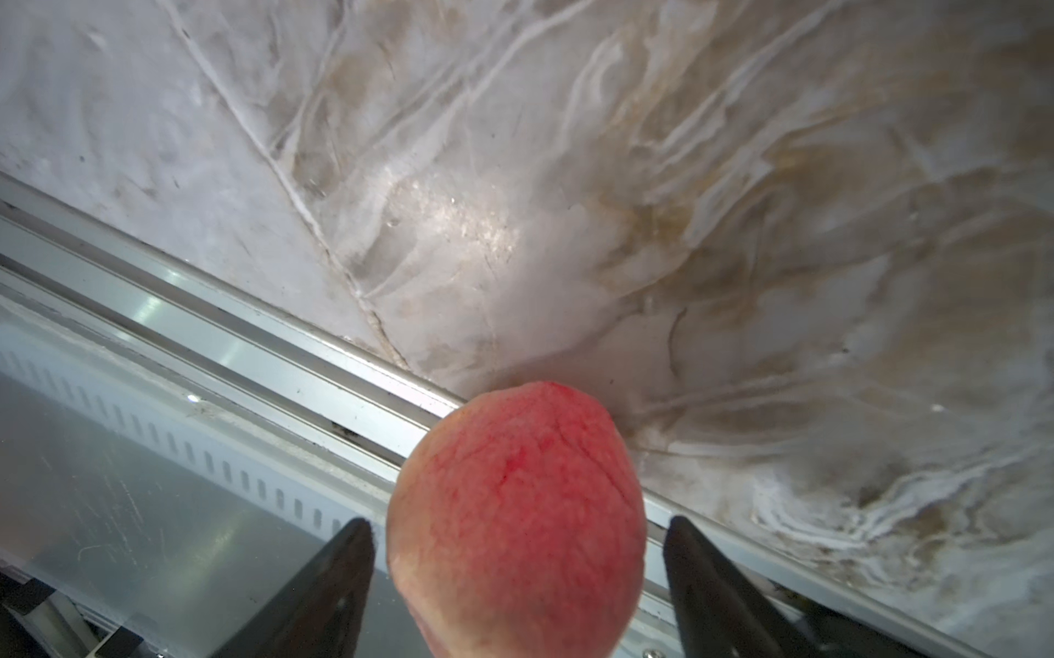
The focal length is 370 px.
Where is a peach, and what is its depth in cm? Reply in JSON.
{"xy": [517, 526], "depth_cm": 7.7}
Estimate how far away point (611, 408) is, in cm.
11.9
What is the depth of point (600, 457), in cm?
8.8
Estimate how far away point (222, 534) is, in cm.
23.6
